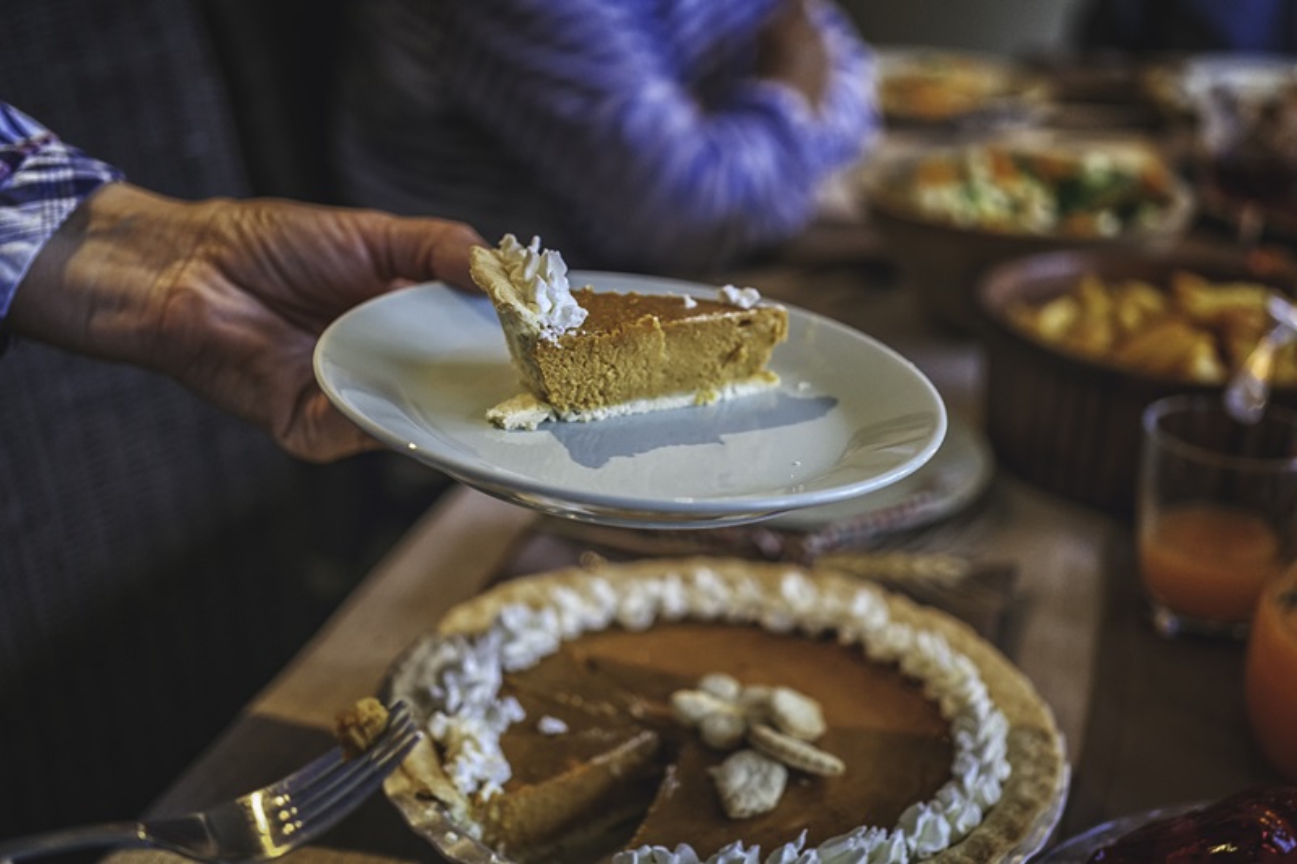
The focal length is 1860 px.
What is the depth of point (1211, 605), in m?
0.83
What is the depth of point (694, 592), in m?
0.79
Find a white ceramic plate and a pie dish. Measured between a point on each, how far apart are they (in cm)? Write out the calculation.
White ceramic plate: at (631, 457), depth ≈ 65.7 cm
Pie dish: at (652, 772), depth ≈ 71.3 cm
Offset across the image ≈ 12.2 cm
Depth offset = 71.3 - 65.7 = 5.6 cm
Total distance = √(offset across the image² + depth offset²) = √(12.2² + 5.6²) = 13.4 cm
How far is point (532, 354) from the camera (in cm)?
67.9
